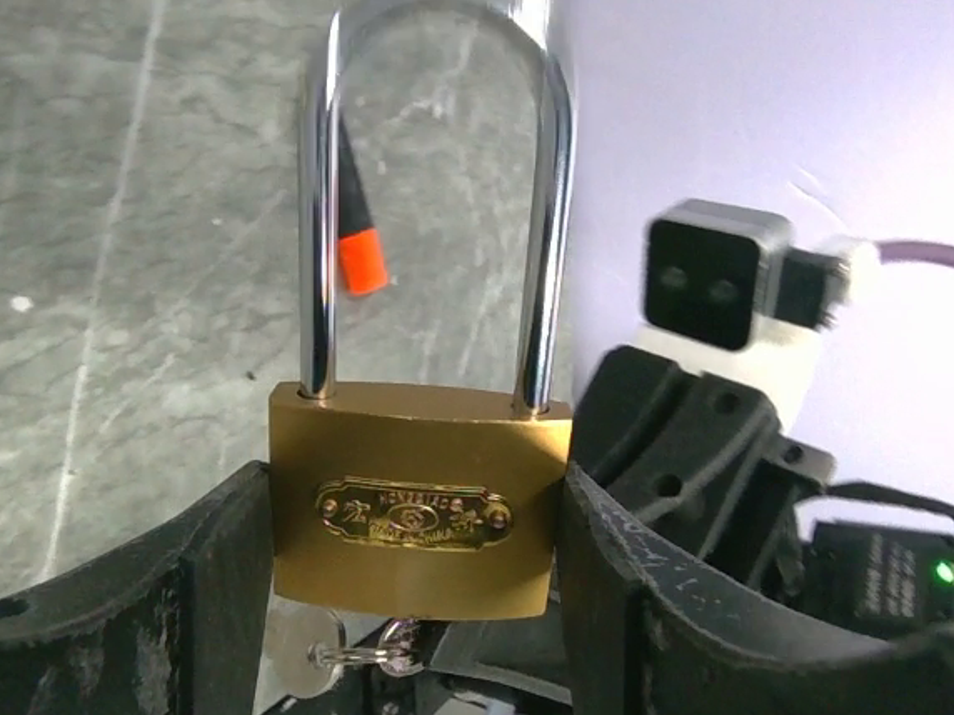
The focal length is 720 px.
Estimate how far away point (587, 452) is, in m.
0.210
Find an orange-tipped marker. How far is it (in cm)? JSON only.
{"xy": [357, 249], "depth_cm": 39.4}
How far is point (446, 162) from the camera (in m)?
0.485
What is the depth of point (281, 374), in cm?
37.3
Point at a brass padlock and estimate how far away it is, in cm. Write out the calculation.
Location: (416, 465)
Edges: (303, 304), (558, 305)
Size in pixels = √((558 − 303)² + (305 − 304)²) = 255 px
Real size ≈ 4.5 cm
Distance from the camera = focal length × real size / size in pixels = 720 × 4.5 / 255 = 12.7 cm
